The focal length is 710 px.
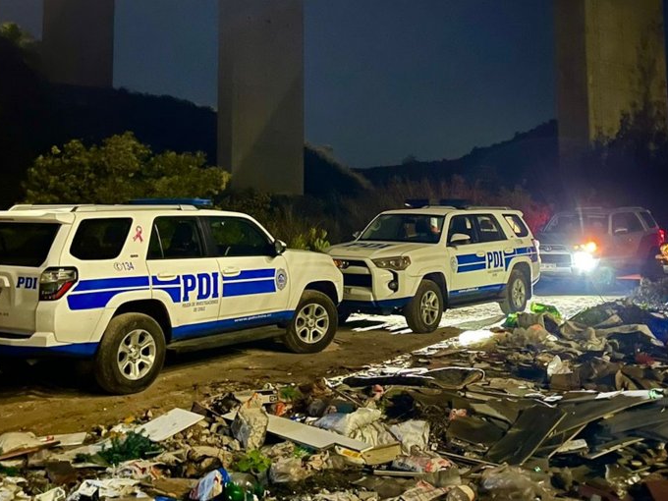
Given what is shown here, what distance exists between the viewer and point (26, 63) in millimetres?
28331

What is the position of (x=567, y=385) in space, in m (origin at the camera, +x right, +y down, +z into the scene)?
(2.32, 1.35, 6.98)

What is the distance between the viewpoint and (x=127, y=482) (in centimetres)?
470

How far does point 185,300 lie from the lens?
7461mm

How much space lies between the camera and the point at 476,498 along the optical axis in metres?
4.49

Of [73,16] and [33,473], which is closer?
[33,473]

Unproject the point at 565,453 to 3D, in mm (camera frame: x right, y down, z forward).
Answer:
(1693, 1485, 5127)

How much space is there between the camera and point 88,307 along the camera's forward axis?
6.59 meters

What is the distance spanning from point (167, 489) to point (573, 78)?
1082 inches

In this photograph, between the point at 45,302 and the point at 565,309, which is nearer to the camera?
the point at 45,302

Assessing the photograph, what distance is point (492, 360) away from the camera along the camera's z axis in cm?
848

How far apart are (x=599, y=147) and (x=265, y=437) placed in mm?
26581

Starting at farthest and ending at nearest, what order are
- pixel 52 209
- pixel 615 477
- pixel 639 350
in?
pixel 639 350 > pixel 52 209 > pixel 615 477

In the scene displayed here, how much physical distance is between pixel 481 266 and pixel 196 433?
22.0 ft

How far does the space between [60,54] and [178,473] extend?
89.4ft

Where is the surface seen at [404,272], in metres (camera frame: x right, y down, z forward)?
(0.99, 0.31, 9.93)

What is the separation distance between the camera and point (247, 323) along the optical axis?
27.0 feet

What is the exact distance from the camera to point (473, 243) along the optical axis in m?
11.4

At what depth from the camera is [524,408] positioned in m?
6.08

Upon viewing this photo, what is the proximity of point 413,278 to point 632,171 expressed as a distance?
24.3 metres

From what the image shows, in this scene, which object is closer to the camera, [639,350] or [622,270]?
[639,350]

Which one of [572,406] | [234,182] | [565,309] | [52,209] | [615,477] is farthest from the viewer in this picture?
[234,182]

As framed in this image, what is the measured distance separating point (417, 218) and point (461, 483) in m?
7.10
